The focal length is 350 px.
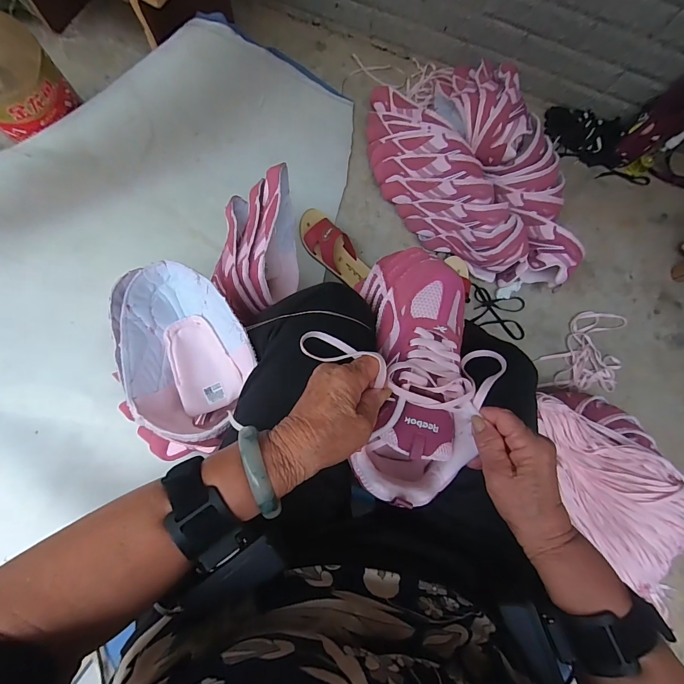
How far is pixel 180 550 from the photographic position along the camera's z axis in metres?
0.217

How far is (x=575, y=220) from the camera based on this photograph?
35.39 inches

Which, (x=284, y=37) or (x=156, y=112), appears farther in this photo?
(x=284, y=37)

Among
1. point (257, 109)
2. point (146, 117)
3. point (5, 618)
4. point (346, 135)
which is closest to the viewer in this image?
point (5, 618)

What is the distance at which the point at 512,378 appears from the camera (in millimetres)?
436

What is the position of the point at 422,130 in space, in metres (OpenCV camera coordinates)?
(0.173, -0.453, 0.755)

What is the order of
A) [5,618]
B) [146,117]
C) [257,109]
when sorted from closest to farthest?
[5,618], [146,117], [257,109]

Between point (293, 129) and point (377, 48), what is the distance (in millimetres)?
342

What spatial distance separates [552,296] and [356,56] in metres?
0.778

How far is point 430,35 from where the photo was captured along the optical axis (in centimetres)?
85.3

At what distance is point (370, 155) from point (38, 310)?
801mm

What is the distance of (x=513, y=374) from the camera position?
0.436 metres

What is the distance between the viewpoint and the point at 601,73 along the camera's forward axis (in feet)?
2.622

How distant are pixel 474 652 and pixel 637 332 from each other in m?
0.905

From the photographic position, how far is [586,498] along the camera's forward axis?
2.025 ft

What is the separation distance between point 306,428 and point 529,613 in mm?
227

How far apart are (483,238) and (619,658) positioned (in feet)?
2.179

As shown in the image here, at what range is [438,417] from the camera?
0.333 m

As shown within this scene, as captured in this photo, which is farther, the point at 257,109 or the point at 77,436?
the point at 257,109

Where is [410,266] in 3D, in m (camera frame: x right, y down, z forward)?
(0.078, -0.086, 0.400)

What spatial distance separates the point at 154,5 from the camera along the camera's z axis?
1.955ft

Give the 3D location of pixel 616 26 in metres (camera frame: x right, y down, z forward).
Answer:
(0.558, -0.643, 0.717)

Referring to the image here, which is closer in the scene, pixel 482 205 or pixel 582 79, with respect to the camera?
pixel 482 205
